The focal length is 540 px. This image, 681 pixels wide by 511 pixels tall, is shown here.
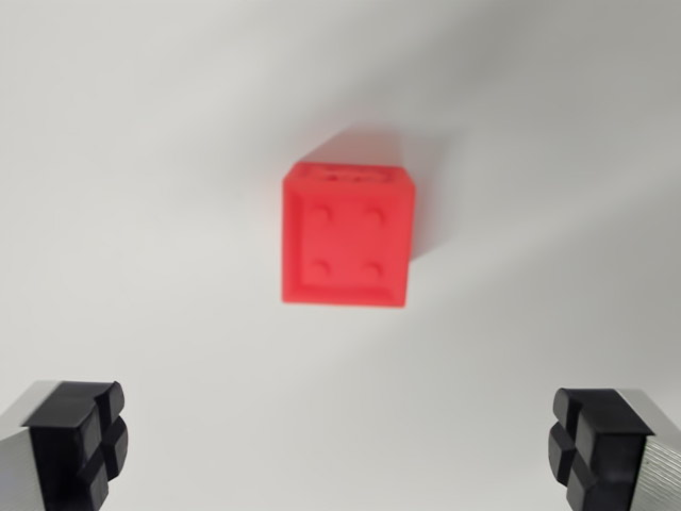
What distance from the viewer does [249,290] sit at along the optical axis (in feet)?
0.94

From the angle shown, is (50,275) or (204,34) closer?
(204,34)

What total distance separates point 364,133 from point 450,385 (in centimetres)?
14.7

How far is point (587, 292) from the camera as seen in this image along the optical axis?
0.28 m

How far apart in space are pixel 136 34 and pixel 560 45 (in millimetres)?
194

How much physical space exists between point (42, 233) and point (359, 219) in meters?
0.17

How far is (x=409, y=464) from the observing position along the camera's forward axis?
318 millimetres

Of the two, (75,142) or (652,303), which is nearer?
(75,142)

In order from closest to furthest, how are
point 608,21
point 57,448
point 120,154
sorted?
point 57,448
point 608,21
point 120,154

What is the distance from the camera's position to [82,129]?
261 millimetres

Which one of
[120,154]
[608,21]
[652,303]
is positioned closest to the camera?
[608,21]

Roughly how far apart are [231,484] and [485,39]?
28.0 centimetres

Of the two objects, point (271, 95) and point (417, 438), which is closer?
point (271, 95)

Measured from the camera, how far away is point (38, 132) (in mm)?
262

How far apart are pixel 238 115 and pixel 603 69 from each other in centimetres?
17.1

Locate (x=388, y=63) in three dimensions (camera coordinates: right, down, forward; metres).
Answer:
(0.019, -0.090, 0.251)

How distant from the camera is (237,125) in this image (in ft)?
0.85

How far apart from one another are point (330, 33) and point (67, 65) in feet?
0.40

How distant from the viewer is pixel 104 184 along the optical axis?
10.60 inches

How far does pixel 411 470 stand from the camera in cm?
31.9

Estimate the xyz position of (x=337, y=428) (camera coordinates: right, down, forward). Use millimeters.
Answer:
(-6, 99, 311)

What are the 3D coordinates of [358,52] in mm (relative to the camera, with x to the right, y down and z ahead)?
(5, -94, 250)

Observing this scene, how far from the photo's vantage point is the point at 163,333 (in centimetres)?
29.3
